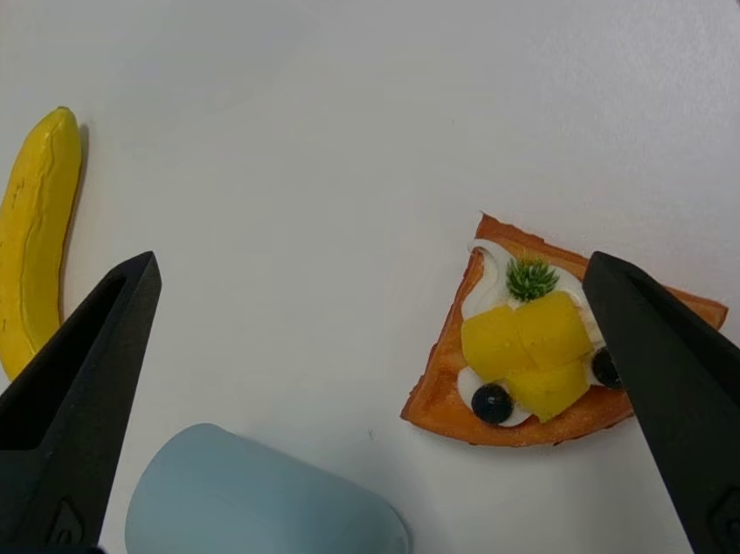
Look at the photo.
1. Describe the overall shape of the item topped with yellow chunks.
It is shaped like a triangular wedge with a slightly curved edge.
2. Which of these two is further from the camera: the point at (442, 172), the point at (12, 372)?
Measured from the camera, the farther of the point at (442, 172) and the point at (12, 372) is the point at (12, 372).
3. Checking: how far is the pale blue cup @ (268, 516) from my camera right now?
In this image, the depth of the pale blue cup @ (268, 516) is roughly 21.4cm.
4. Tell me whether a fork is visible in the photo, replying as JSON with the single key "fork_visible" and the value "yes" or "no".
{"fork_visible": "no"}
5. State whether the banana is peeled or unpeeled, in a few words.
Unpeeled
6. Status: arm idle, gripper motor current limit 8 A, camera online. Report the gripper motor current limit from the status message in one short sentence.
The gripper motor current limit is 8 A.
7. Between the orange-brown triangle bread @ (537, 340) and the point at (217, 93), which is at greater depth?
Comparing how far the orange-brown triangle bread @ (537, 340) and the point at (217, 93) are from the camera, the farther is the point at (217, 93).
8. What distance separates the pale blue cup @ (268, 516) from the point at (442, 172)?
The pale blue cup @ (268, 516) and the point at (442, 172) are 15.8cm apart.
